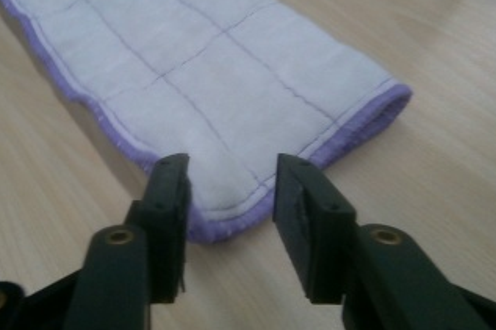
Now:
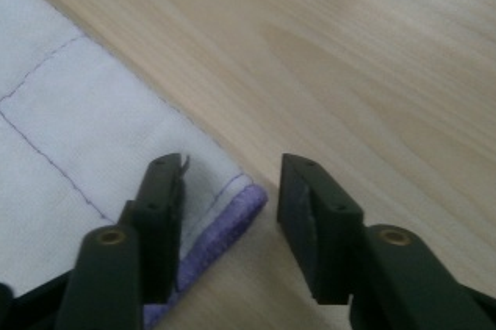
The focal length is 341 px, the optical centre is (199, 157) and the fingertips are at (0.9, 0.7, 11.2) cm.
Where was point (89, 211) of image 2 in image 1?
[288, 93]
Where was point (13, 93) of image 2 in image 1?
[236, 25]
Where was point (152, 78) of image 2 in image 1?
[328, 27]
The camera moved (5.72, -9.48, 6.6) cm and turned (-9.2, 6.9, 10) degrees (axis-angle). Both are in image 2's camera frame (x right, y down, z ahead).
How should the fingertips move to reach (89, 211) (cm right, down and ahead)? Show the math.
Same point in image 1: (288, 93)
Lens distortion: small
Corrected for the turn = (288, 93) rotated by (9.2, -6.9, -10) degrees = (231, 25)
Parallax in y = 25 - 211 = -186 px
Pixels from centre = 25 - 157 = -132 px
Depth = (focal length * move down - pixels from centre * move ahead) / parallax = (341 * (-9.48) - (-132) * 6.6) / (-186) = (-3232.68 - (-871.2)) / (-186) = -2361.48 / (-186) = 12.7 cm
Right of the camera = (x - centre x) * depth / focal length = (89 - 199) * 12.7 / 341 = -4.1 cm
Down from the camera = (y - centre y) * depth / focal length = (211 - 157) * 12.7 / 341 = 2.0 cm
Offset = (right, down, depth) - fingertips = (-4.1, 2.0, 12.7) - (0.9, 0.7, 11.2) = (-5.0, 1.3, 1.5) cm
Would closing now pinch that exact spot? maybe
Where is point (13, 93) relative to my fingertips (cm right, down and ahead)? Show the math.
Same point in image 1: (236, 25)
Lens distortion: small
Corrected for the turn = (236, 25) rotated by (9.2, -6.9, -10) degrees = (166, -43)
Parallax in x = 166 - 13 = 153 px
Pixels from centre = 166 - 199 = -33 px
Depth = (focal length * move right - pixels from centre * move ahead) / parallax = (341 * 5.72 - (-33) * 6.6) / 153 = (1950.52 - (-217.8)) / 153 = 2168.32 / 153 = 14.2 cm
Right of the camera = (x - centre x) * depth / focal length = (13 - 199) * 14.2 / 341 = -7.7 cm
Down from the camera = (y - centre y) * depth / focal length = (93 - 157) * 14.2 / 341 = -2.7 cm
Offset = (right, down, depth) - fingertips = (-7.7, -2.7, 14.2) - (0.9, 0.7, 11.2) = (-8.6, -3.4, 3.0) cm
Would closing now pinch that exact spot? no
